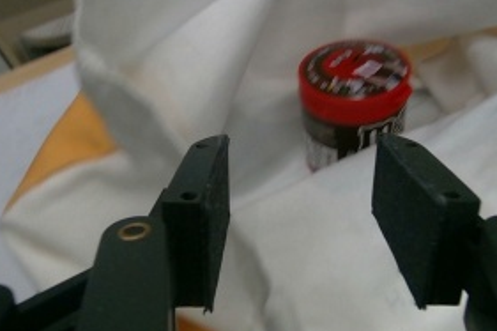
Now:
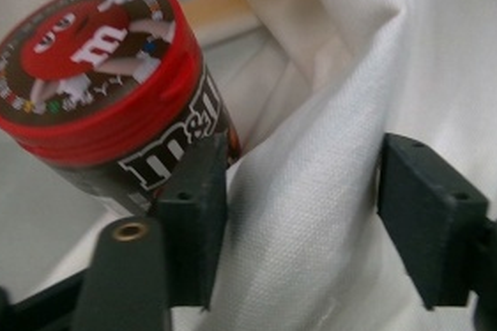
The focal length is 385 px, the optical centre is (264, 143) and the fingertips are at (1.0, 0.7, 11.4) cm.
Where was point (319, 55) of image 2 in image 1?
[465, 103]
